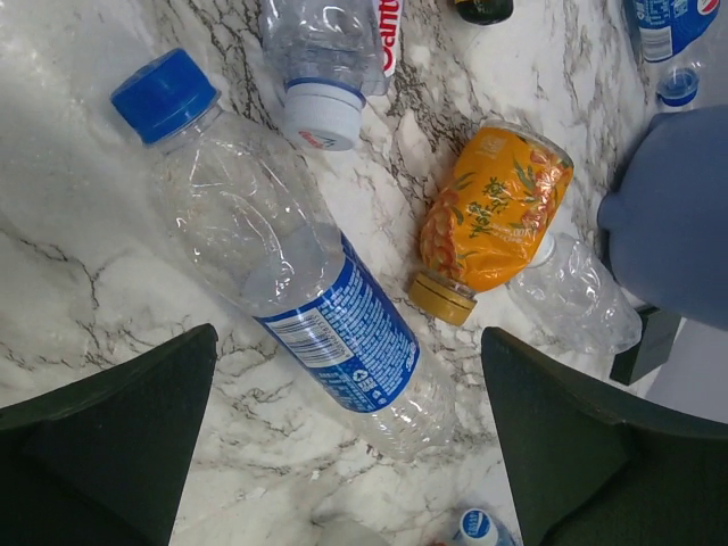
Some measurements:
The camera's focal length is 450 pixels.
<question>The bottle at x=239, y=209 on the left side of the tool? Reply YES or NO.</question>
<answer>YES</answer>
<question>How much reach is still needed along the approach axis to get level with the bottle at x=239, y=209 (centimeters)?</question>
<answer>approx. 4 centimeters</answer>
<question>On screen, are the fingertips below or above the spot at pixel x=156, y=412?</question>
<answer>above</answer>
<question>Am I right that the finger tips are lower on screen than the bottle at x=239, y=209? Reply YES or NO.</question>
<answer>YES</answer>
